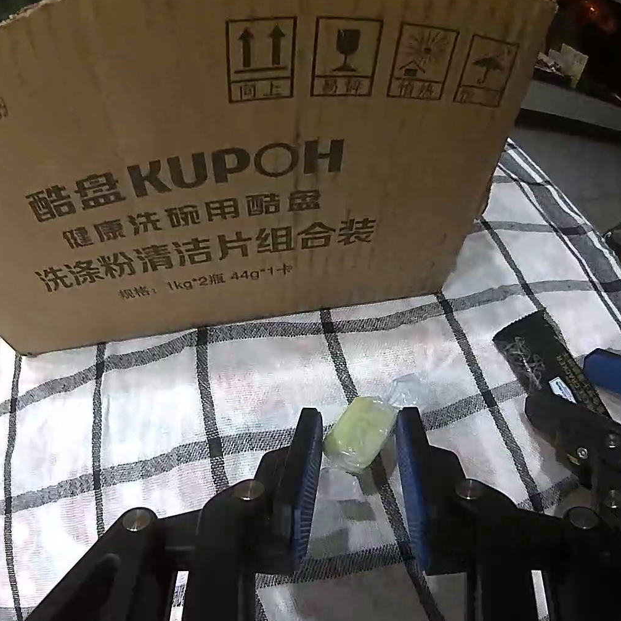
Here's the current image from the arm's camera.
Query: If a marble started at the big brown cardboard box at pixel (210, 139) and rolled straight toward the right edge of the photo, would it cross the photo's centre line?
Result: yes
Query: If someone looks at this photo as it is, which side, left or right, should they search for the big brown cardboard box at pixel (210, 139)?
Result: left
